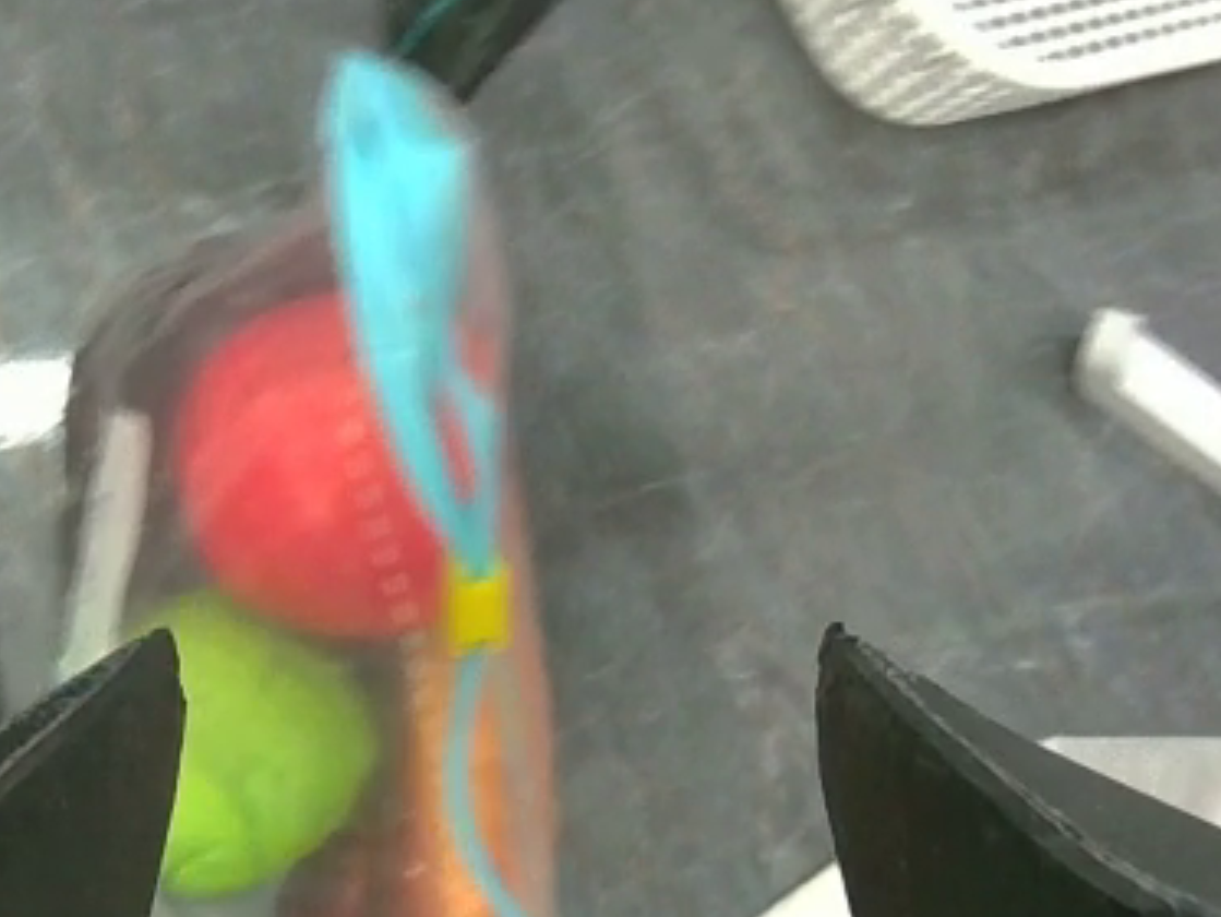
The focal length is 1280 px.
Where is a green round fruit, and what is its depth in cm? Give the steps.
Pixel: (276, 761)
Endpoints: (251, 618), (275, 876)
Span in the image = √((275 - 251)² + (876 - 618)²) = 259 px
True span ≈ 5.9 cm
Depth = focal length · true span / span in the image = 1280 · 5.9 / 259 = 29.2 cm
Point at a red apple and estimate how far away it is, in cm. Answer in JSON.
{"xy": [306, 525], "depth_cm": 27.6}
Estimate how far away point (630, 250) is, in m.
0.484
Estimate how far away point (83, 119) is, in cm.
42.7
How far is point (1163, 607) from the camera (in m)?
0.532
